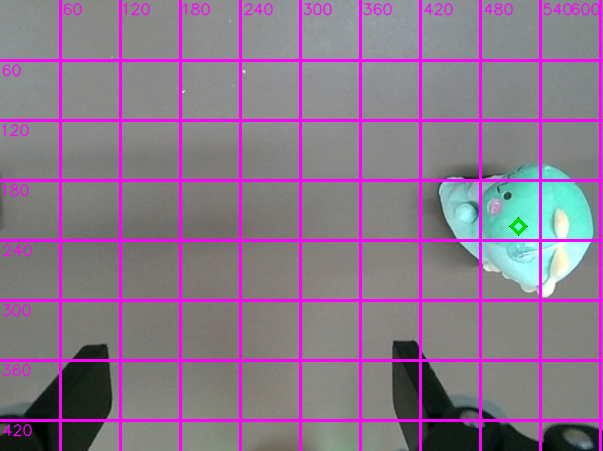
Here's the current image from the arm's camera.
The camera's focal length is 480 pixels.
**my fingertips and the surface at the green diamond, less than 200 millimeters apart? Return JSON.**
{"result": false}

